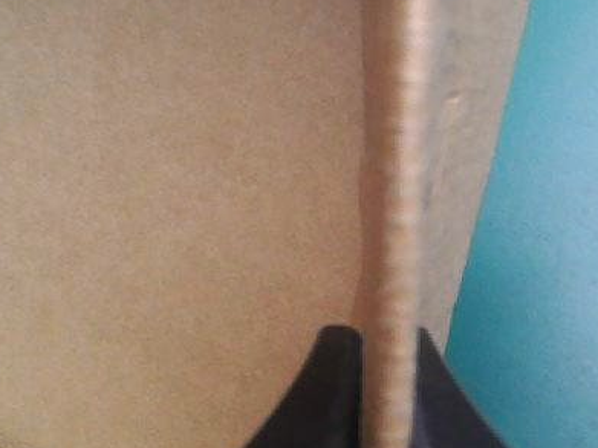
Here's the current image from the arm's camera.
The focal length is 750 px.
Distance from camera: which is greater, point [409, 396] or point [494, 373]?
point [494, 373]
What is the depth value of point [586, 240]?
330 mm
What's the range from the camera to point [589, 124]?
343 mm
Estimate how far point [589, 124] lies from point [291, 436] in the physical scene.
299 mm
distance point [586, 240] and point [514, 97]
79 mm
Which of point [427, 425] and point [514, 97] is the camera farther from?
point [514, 97]
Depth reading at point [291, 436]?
87 mm
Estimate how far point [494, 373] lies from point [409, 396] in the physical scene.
248 mm
